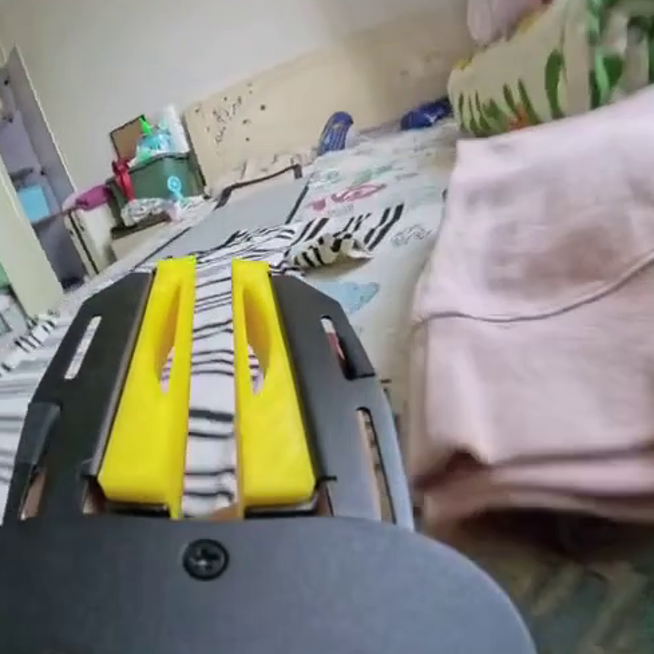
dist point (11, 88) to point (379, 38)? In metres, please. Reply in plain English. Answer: roughly 4.27 meters
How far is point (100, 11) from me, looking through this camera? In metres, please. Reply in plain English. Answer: The camera is 2.50 meters from point (100, 11).
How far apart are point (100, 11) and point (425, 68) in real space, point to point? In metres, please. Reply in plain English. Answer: Approximately 3.35 meters.
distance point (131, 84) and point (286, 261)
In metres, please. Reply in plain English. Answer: Roughly 3.56 meters in a straight line.
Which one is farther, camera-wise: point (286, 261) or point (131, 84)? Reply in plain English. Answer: Point (131, 84) is deeper.
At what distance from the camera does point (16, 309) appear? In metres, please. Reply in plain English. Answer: Around 3.00 meters.
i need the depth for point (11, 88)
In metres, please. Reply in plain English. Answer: Close to 2.78 meters.
